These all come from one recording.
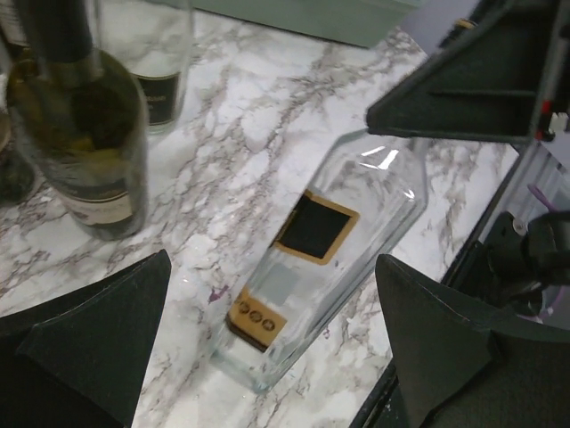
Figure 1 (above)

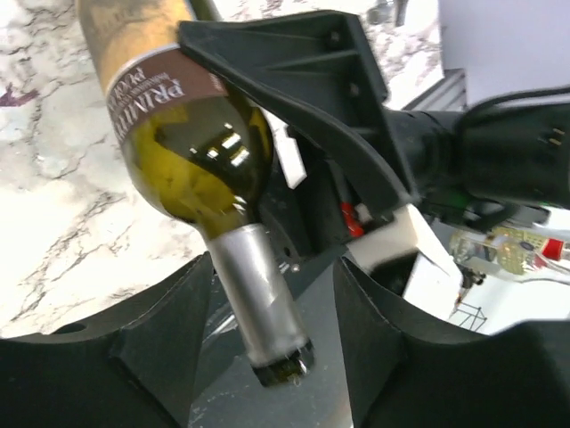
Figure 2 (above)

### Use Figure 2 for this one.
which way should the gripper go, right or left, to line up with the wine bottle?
left

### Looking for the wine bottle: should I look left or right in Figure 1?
left

